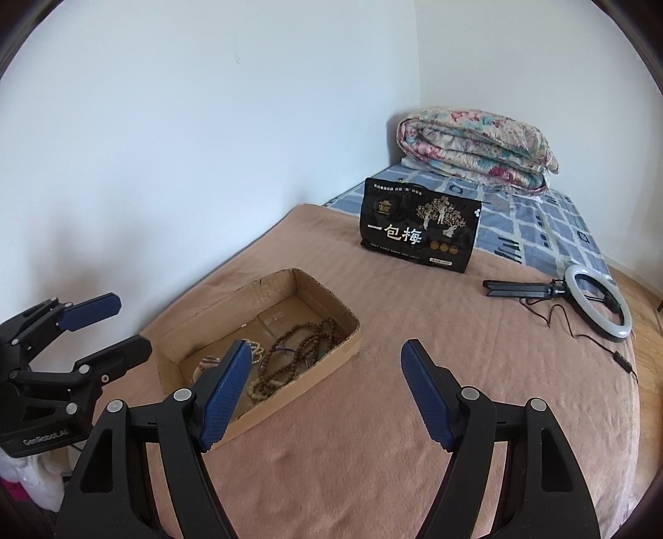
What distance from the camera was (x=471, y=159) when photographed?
87.5cm

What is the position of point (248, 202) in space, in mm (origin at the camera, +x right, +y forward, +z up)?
(-182, 561, 169)

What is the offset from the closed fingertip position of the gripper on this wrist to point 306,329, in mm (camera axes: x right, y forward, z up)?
(-32, 253, -46)

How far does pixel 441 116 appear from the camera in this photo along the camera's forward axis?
0.832 meters

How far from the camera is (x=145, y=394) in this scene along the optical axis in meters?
0.297

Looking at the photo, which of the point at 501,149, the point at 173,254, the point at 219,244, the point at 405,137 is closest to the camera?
the point at 173,254

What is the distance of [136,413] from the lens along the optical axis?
6.2cm

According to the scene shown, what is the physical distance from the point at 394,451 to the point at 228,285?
0.409 metres

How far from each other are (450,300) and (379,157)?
0.819 m

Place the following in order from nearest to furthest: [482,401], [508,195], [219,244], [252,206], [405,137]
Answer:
1. [482,401]
2. [219,244]
3. [252,206]
4. [508,195]
5. [405,137]

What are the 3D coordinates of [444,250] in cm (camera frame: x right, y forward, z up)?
(22.8, 45.6, 4.8)

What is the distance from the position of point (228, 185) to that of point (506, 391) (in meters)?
0.632

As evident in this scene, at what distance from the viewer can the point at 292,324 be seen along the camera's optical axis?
0.392 meters

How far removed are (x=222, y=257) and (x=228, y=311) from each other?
0.710ft

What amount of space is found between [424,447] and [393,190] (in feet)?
1.420

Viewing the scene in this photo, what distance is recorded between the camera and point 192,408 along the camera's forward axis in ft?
0.226

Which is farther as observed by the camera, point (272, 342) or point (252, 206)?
point (252, 206)

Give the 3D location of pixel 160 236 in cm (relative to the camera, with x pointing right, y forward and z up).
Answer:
(-31.4, 40.7, 7.3)

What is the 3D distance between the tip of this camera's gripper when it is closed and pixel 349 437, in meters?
0.202

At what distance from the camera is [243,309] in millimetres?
390

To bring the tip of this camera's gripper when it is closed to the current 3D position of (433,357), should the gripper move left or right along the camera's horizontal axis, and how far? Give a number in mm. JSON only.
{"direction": "right", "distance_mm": 153}

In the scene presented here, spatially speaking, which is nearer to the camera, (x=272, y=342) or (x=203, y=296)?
(x=272, y=342)

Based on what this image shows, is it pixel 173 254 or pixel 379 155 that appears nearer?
pixel 173 254

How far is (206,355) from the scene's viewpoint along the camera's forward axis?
353mm

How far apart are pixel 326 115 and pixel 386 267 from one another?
0.505 m

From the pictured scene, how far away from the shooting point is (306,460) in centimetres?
23.8

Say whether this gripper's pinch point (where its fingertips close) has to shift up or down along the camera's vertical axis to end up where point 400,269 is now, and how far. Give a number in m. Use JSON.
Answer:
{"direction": "up", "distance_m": 0.049}
